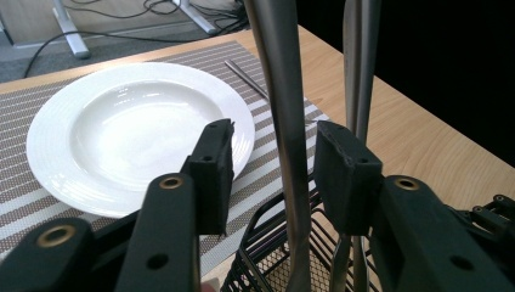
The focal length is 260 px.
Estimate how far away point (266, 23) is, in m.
0.065
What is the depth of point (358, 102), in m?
0.104
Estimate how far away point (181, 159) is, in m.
0.279
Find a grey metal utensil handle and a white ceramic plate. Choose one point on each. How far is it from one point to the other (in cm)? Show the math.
Grey metal utensil handle: pixel (286, 114), depth ≈ 7.3 cm
White ceramic plate: pixel (122, 130), depth ≈ 28.9 cm
Gap in the image plane ≈ 15.7 cm
Depth gap = 28.9 − 7.3 = 21.6 cm
Total distance = √(gap in the image plane² + depth gap²) = √(15.7² + 21.6²) = 26.7 cm
